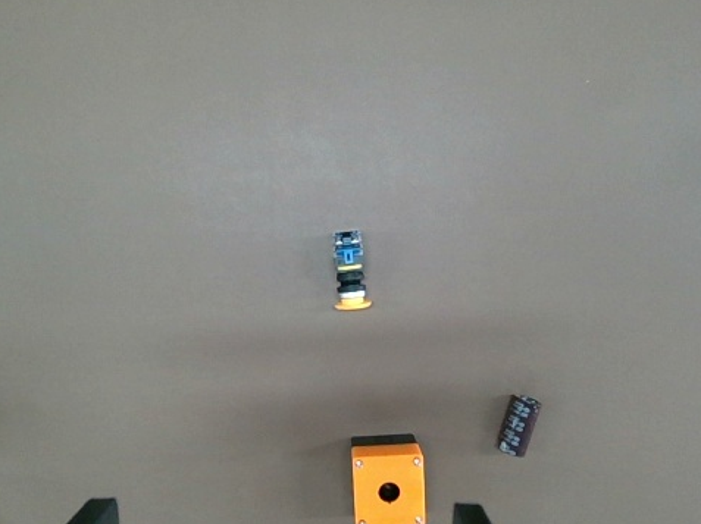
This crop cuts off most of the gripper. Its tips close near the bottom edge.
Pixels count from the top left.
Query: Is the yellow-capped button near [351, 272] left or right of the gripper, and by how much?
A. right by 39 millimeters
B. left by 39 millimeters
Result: A. right by 39 millimeters
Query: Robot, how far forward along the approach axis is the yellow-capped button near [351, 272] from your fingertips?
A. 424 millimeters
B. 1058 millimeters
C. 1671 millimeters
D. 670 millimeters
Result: A. 424 millimeters
